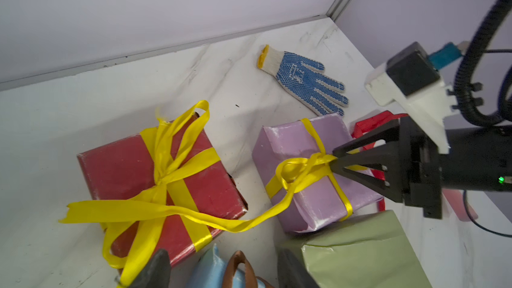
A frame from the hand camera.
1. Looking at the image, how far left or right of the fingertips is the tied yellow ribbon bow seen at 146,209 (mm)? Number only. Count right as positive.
-74
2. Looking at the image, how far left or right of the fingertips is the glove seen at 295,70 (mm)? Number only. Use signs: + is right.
153
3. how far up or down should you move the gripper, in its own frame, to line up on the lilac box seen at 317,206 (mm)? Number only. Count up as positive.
-87
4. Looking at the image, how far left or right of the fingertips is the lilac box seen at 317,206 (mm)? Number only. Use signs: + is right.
111
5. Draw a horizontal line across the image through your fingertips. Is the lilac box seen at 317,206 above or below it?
above
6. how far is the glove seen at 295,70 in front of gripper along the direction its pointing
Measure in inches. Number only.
16.4
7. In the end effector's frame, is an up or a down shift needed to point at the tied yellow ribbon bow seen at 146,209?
down
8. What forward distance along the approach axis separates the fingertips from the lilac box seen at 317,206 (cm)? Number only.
12.9
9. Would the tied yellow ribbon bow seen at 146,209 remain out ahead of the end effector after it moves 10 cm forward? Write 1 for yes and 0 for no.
0
